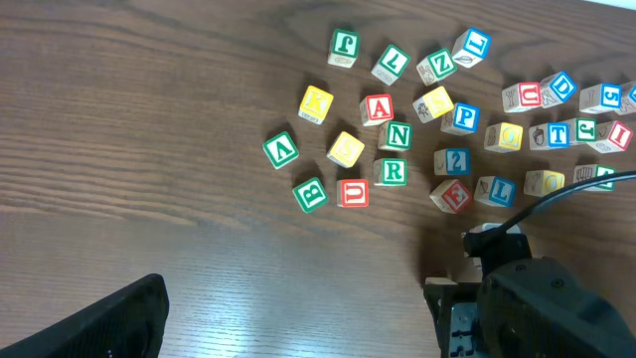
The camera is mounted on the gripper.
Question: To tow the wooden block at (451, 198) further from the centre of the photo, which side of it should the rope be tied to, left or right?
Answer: Right.

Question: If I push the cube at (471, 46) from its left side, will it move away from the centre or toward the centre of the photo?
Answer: Away from the centre.

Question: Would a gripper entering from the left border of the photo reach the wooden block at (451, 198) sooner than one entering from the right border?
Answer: No.

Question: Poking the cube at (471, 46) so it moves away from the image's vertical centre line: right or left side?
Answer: Left.

